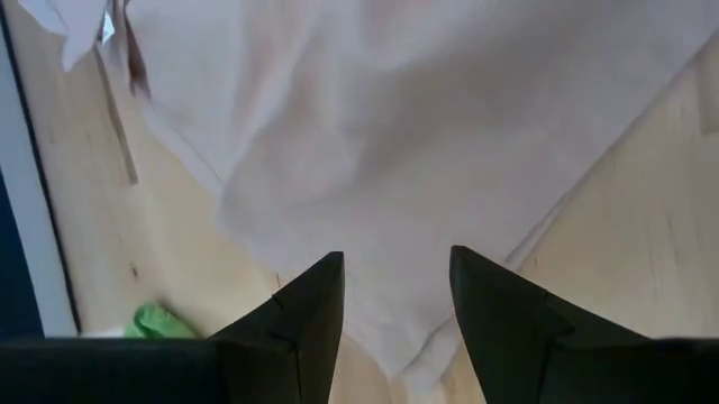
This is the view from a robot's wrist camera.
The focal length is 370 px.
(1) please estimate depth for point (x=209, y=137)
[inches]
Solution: 8.1 inches, roughly.
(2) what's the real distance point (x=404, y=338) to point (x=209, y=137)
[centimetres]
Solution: They're about 15.1 centimetres apart.
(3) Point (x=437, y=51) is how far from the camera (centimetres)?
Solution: It's roughly 13.8 centimetres from the lens.
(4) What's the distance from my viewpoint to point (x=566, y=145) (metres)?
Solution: That's 0.122 metres.
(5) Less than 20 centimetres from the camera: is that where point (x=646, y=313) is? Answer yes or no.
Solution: yes
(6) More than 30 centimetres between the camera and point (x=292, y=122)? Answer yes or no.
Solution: no
